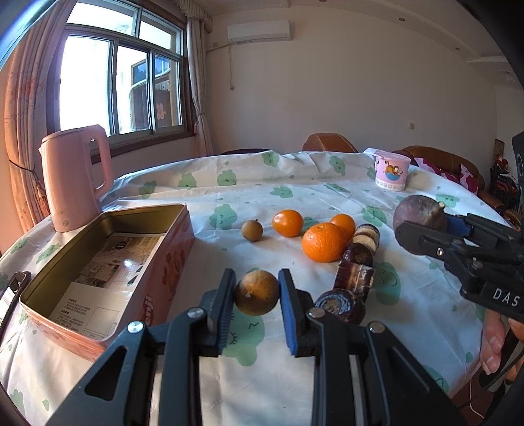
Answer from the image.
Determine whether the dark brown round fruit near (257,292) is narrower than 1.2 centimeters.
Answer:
no
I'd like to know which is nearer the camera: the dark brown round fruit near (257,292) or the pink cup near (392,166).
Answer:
the dark brown round fruit
